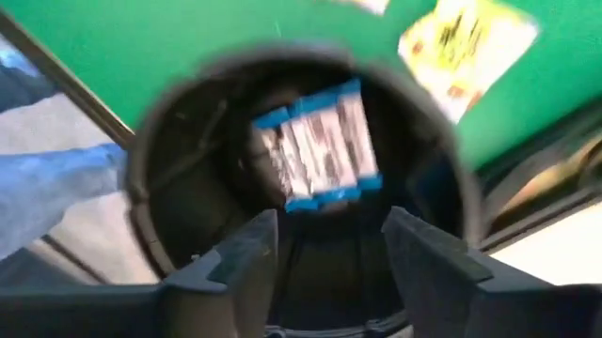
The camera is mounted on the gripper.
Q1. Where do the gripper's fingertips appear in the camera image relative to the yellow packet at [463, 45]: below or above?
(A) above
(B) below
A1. (B)

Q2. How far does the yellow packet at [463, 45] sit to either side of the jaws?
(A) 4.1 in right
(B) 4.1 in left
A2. (A)

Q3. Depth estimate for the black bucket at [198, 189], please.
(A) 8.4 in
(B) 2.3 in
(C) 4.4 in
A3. (A)

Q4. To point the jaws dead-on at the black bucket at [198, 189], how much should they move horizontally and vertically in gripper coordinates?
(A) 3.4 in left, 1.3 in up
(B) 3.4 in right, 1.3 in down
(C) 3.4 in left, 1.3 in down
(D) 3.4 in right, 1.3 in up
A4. (C)

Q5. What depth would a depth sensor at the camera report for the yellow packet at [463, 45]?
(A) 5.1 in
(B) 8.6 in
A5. (B)

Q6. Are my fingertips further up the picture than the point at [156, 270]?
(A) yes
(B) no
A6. (A)

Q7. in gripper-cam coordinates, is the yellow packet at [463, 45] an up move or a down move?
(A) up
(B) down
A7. (A)

